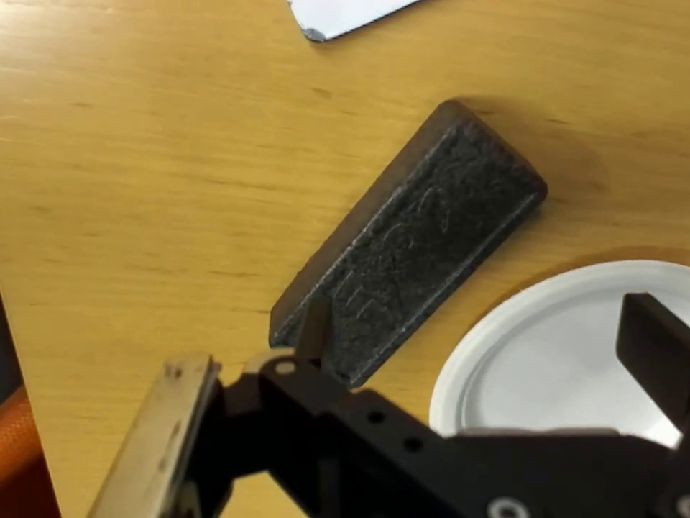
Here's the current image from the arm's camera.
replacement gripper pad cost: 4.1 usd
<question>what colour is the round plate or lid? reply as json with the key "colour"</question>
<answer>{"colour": "white"}</answer>
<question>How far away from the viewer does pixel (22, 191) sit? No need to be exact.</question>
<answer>Approx. 22 cm</answer>
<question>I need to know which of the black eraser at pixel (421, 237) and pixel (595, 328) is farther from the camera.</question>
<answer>Pixel (595, 328)</answer>
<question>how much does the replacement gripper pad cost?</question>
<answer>the replacement gripper pad costs 4.1 usd.</answer>
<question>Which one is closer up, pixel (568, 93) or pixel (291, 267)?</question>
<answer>Pixel (568, 93)</answer>
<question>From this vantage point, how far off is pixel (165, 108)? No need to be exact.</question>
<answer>Approx. 21 cm</answer>
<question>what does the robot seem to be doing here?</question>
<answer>probably reaching for an object on the table</answer>
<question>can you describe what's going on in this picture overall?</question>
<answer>it's a close view from a gripper looking down at a wooden table. a dark rectangular block sits between the fingers' side and the middle of the view, with a round dish-like thing to the right. there's also a bit of a pale object at the top and something orange at the lower left.</answer>
